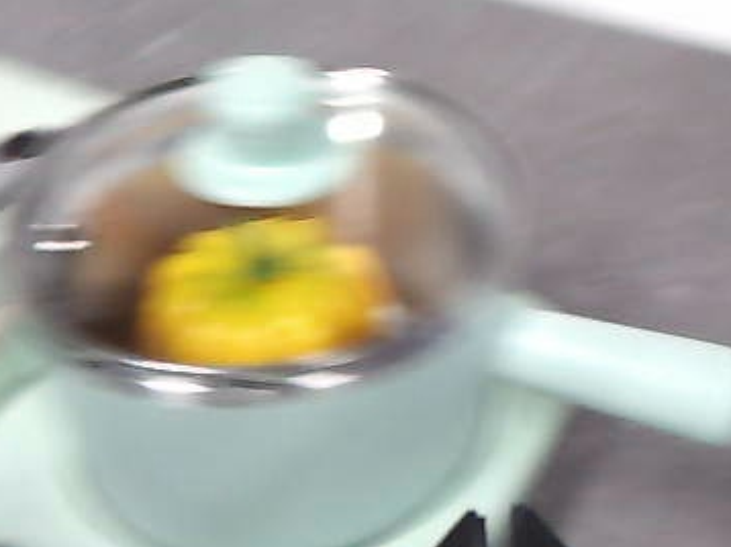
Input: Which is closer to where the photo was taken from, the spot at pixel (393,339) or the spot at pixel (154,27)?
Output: The spot at pixel (393,339).
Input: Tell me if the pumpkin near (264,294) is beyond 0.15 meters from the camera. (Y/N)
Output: Y.
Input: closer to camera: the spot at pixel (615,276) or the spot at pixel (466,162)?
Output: The spot at pixel (466,162).
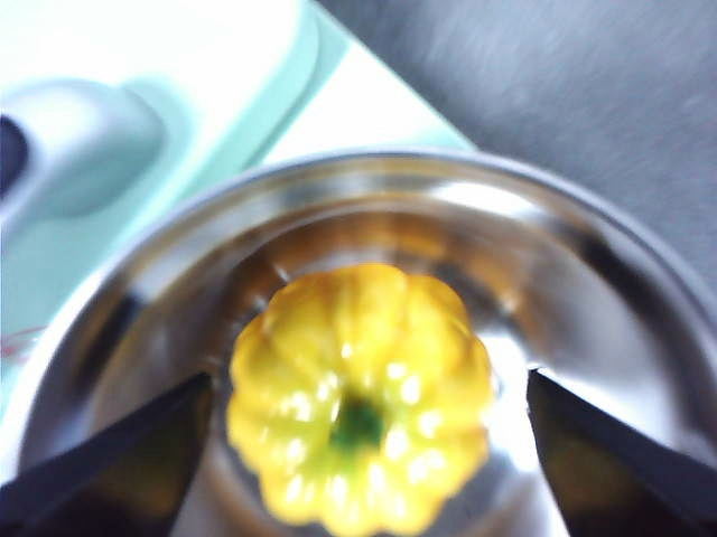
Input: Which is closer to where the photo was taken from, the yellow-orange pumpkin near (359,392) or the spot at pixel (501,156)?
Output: The yellow-orange pumpkin near (359,392).
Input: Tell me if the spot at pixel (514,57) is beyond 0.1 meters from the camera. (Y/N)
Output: Y.
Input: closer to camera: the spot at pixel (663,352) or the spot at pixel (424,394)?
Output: The spot at pixel (663,352).
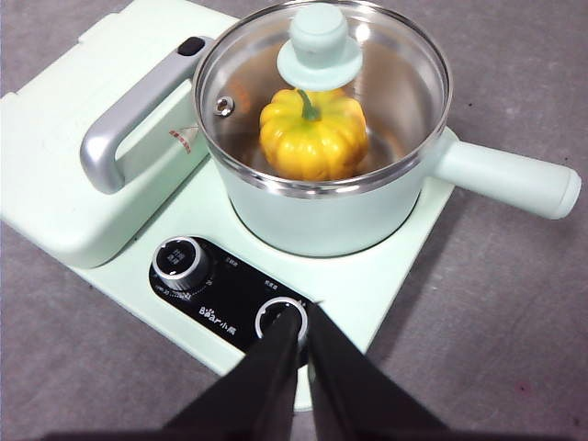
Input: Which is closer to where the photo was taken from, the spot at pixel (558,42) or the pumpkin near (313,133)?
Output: The pumpkin near (313,133).
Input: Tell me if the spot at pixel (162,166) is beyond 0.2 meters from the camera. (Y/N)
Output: Y.
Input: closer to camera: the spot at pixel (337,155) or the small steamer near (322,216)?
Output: The small steamer near (322,216).
